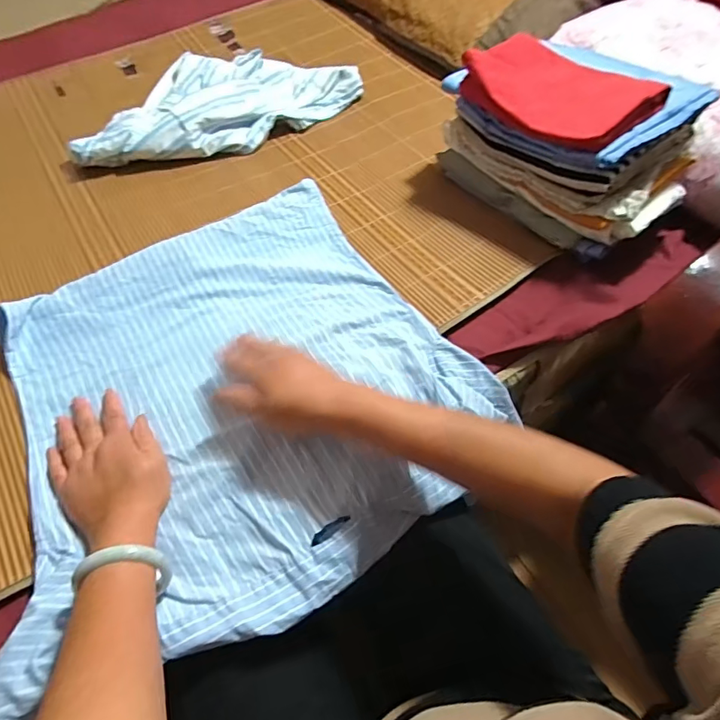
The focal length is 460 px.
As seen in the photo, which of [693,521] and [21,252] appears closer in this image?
[693,521]

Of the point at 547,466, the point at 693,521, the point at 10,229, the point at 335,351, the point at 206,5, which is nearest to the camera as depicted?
the point at 693,521

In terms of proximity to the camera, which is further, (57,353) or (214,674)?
(57,353)

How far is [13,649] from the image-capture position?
0.366 m

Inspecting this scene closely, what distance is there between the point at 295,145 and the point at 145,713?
0.787 meters

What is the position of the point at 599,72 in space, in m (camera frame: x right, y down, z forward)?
(0.318, -0.381, 0.616)

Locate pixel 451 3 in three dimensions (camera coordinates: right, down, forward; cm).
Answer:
(17.6, -68.7, 89.5)

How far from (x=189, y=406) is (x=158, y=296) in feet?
0.554

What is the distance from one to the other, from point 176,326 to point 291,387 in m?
0.222

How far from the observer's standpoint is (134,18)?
1112 millimetres

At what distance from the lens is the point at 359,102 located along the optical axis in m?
0.878

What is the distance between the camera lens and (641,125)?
548mm

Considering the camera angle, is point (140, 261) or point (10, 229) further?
point (10, 229)

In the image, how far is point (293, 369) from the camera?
1.475 ft

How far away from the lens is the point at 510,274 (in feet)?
1.973

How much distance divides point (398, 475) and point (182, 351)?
0.293 meters

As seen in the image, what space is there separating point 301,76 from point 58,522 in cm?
81.2

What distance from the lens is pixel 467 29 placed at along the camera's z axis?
2.868ft

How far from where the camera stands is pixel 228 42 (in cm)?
99.1

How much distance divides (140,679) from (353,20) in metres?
1.226

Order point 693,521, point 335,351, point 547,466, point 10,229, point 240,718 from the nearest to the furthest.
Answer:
point 693,521, point 547,466, point 240,718, point 335,351, point 10,229

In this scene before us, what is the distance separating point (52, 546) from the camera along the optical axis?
423 mm

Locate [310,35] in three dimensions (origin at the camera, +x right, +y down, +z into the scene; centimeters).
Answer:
(-10.9, -70.6, 101.1)
